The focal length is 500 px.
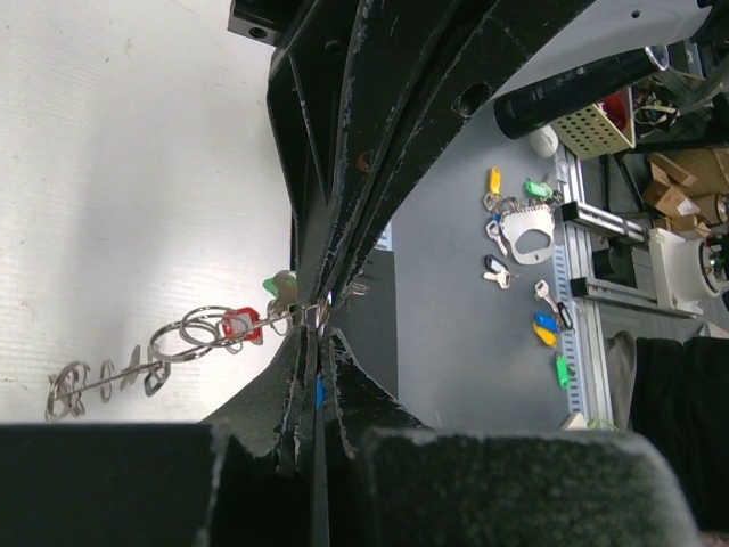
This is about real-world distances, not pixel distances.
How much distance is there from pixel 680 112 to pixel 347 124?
3.906 meters

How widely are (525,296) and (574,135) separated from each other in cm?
32.2

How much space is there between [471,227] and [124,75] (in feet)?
1.463

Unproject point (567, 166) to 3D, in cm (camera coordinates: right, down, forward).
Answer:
(34.6, -18.2, 87.5)

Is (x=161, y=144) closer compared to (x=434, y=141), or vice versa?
(x=434, y=141)

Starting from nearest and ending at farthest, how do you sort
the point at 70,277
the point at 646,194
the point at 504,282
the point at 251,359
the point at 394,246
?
the point at 70,277
the point at 251,359
the point at 394,246
the point at 504,282
the point at 646,194

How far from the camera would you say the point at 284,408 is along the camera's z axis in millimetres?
84

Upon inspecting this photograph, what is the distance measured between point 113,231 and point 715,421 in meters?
1.040

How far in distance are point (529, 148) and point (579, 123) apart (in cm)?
10.0

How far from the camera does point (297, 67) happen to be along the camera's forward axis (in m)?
0.150

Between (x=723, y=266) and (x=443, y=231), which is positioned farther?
(x=723, y=266)

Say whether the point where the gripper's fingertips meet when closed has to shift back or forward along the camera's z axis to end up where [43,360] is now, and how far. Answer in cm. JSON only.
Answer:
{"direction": "forward", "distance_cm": 17.7}

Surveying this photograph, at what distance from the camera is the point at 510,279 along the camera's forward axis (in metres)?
0.702

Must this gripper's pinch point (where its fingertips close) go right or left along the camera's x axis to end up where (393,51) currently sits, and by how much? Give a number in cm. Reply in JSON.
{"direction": "right", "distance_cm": 2.0}

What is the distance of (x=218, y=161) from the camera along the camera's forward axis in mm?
446

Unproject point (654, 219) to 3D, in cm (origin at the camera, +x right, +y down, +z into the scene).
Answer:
(182.6, -34.1, 325.7)

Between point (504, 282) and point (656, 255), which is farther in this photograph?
point (656, 255)

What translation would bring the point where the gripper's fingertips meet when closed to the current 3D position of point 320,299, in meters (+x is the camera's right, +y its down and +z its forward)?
(-0.001, -0.011, 0.012)

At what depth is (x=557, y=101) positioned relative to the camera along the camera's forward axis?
2.326ft

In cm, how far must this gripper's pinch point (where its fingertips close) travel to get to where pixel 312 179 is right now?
5.4

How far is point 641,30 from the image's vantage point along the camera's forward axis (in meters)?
0.357

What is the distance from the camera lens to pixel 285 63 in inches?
6.36

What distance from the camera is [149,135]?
1.340 feet

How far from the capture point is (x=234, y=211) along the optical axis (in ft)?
1.463

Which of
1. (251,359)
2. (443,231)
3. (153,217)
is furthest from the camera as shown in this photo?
(443,231)

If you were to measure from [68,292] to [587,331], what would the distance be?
0.735 meters

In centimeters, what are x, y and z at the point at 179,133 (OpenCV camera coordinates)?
(-16.4, -12.3, 42.6)
